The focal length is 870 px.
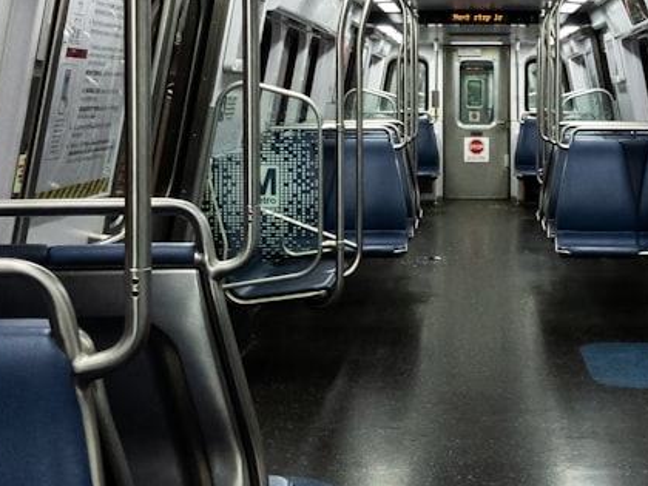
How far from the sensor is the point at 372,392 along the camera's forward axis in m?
4.31

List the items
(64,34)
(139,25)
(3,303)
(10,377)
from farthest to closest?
(64,34), (3,303), (139,25), (10,377)

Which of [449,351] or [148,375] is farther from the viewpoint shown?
[449,351]

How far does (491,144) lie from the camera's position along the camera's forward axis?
12.7 m

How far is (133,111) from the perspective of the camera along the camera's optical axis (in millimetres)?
1420

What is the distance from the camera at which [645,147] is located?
19.3 ft

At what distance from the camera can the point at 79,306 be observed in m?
1.97

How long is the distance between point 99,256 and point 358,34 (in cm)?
313

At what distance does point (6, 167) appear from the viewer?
331 cm

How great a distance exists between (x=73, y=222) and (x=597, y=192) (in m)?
3.52

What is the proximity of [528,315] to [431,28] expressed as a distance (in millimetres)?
7247

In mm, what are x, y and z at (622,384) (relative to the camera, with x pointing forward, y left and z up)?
(4218, -1484, -709)

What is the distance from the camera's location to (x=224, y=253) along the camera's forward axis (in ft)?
16.3

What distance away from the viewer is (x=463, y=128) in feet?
42.0

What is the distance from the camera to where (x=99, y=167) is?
414 centimetres

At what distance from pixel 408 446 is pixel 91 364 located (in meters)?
2.61

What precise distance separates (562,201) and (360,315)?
1602 millimetres

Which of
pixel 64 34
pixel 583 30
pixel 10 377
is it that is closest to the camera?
pixel 10 377

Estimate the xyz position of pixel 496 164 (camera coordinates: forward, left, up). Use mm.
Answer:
(12762, -2586, 1180)

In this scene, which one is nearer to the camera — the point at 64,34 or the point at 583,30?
the point at 64,34

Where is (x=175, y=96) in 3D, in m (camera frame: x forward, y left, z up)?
(5.30, 0.86, 0.88)

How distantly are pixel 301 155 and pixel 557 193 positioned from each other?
211 centimetres

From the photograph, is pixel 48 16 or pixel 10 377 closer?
pixel 10 377
